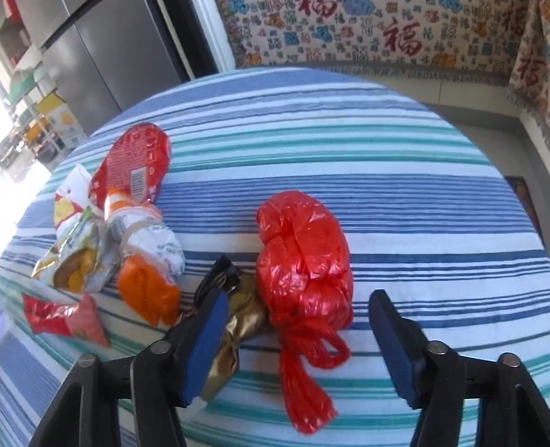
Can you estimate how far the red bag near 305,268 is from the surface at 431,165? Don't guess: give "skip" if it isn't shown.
13.3 cm

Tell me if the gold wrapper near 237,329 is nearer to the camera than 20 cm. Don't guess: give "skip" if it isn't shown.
yes

